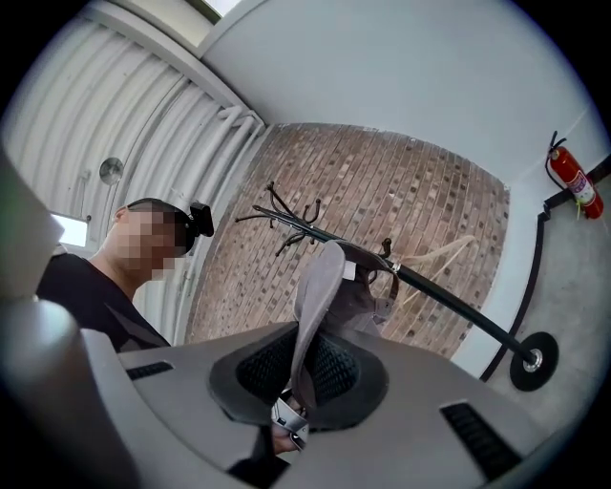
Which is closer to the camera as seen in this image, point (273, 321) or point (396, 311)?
point (396, 311)

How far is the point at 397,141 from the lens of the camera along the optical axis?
2.589ft

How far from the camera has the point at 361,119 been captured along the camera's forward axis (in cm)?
86.8

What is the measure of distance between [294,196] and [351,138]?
0.659 metres

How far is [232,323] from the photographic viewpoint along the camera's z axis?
1.168 metres

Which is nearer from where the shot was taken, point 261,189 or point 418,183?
point 418,183

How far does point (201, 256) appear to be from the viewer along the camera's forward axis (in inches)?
56.99

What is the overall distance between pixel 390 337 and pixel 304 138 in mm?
1667

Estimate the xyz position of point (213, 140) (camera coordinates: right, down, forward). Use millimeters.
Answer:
(-798, -966, 976)

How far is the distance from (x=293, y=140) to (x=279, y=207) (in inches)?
28.50

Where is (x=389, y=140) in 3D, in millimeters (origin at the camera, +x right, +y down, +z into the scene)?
(629, -799, 818)

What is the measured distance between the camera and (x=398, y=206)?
75.2 centimetres

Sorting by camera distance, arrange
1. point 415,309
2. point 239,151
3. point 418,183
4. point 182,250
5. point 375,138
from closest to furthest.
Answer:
point 182,250 → point 415,309 → point 418,183 → point 375,138 → point 239,151

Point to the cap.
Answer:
(329, 287)

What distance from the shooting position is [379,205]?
80.2cm

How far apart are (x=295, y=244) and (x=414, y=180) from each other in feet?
2.945

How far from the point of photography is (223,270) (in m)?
1.304

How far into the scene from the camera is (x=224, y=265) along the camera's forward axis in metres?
1.308
